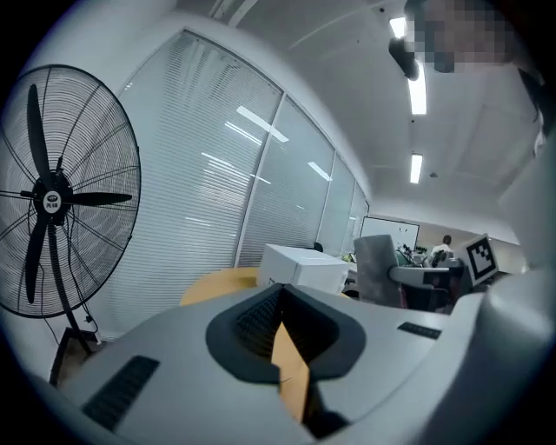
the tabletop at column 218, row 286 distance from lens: 59.9 cm.
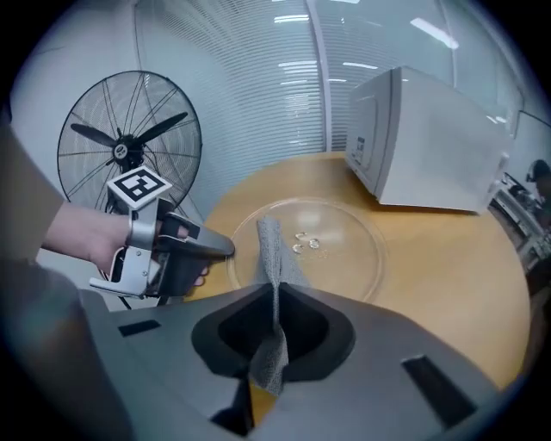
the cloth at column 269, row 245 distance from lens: 11.9 cm.
